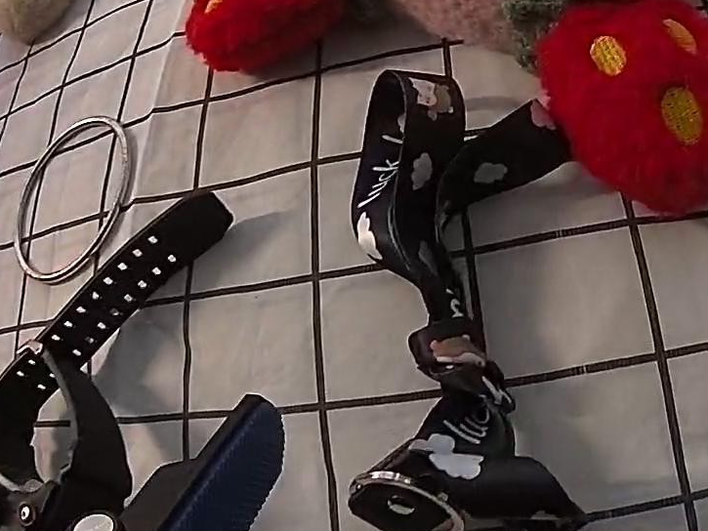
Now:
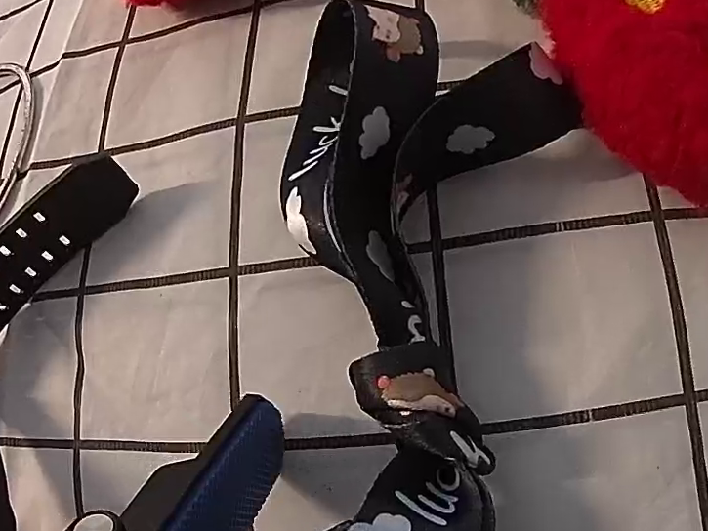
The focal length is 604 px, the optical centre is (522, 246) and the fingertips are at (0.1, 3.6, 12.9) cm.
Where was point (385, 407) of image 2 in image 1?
[435, 363]
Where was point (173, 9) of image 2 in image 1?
[248, 74]
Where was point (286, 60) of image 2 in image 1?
[346, 115]
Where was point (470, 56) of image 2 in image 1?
[488, 108]
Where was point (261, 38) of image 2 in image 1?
[324, 98]
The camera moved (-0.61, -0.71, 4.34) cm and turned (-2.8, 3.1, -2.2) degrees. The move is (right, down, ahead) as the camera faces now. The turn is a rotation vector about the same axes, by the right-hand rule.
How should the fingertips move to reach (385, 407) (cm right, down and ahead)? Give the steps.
Same point in image 1: (435, 363)
Lens distortion: small
Corrected for the turn = (435, 363) rotated by (2.8, -3.1, 2.2) degrees = (398, 330)
Parallax in y = 330 - 407 = -77 px
Pixels from centre = 330 - 246 = 84 px
Depth = (focal length × move down - pixels from centre × move ahead) / parallax = (604 × (-0.71) - 84 × 4.34) / (-77) = (-428.84 - 364.56) / (-77) = -793.4 / (-77) = 10.3 cm
Right of the camera ≈ -2.4 cm
Down from the camera ≈ 2.9 cm
Offset = (right, down, depth) - fingertips = (-2.4, 2.9, 10.3) - (0.1, 3.6, 12.9) = (-2.5, -0.7, -2.6) cm
Would closing now pinch that exact spot? maybe
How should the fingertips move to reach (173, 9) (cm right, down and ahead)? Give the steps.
Same point in image 1: (248, 74)
Lens distortion: too large to triangulate
Depth by eye ≈ 14.6 cm
Right of the camera ≈ -10.3 cm
Down from the camera ≈ -7.0 cm
Offset = (right, down, depth) - fingertips = (-10.3, -7.0, 14.6) - (0.1, 3.6, 12.9) = (-10.4, -10.6, 1.7) cm
Would closing now pinch that exact spot? no
